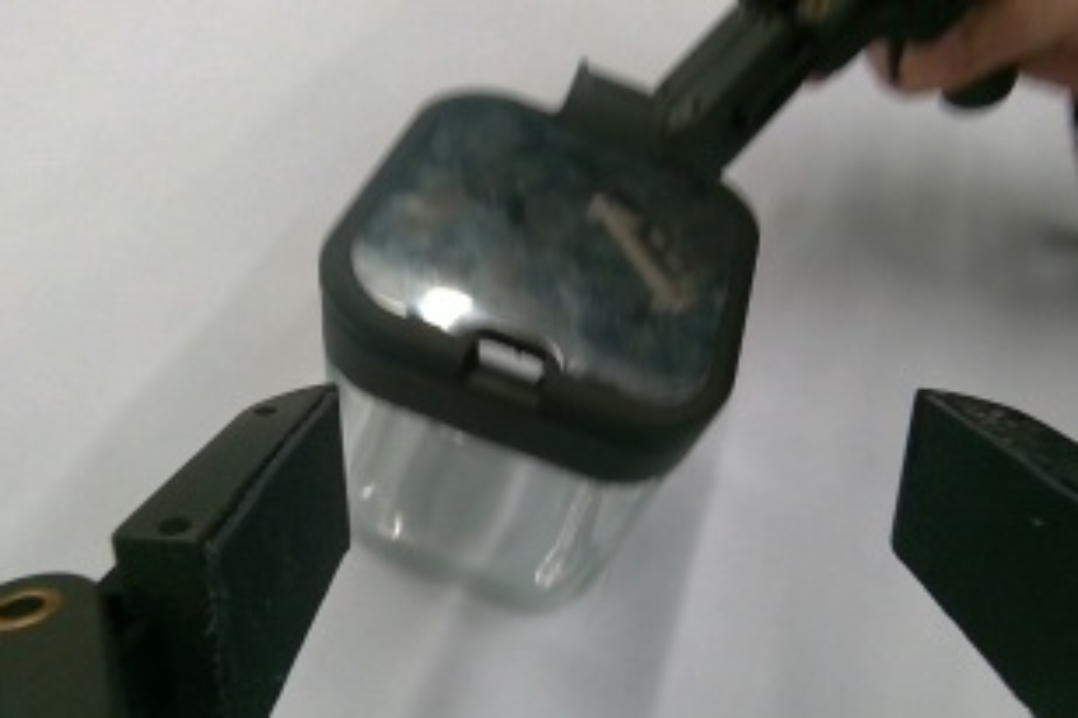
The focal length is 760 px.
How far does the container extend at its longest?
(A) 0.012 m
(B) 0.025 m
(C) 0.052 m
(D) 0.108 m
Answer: D
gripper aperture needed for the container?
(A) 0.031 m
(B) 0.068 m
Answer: B
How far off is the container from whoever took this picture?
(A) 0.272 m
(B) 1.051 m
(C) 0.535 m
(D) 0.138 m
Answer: D
